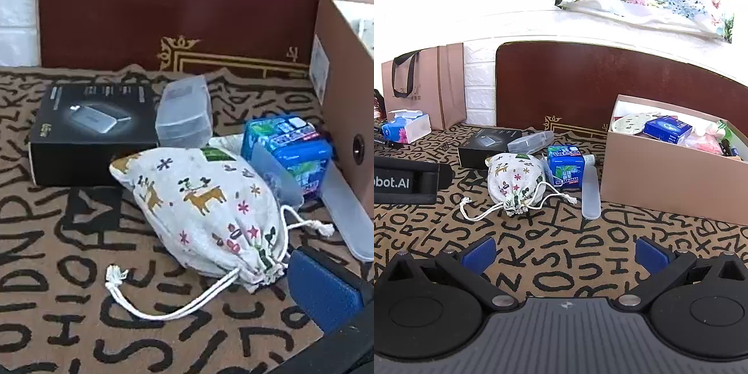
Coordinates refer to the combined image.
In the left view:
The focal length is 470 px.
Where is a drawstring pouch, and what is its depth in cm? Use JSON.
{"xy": [208, 211], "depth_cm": 27.6}
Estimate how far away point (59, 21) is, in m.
0.57
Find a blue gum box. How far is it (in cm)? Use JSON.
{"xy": [290, 148], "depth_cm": 34.0}
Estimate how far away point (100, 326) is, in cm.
26.6
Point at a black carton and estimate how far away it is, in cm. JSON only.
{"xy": [89, 132], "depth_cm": 36.7}
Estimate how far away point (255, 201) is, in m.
0.29
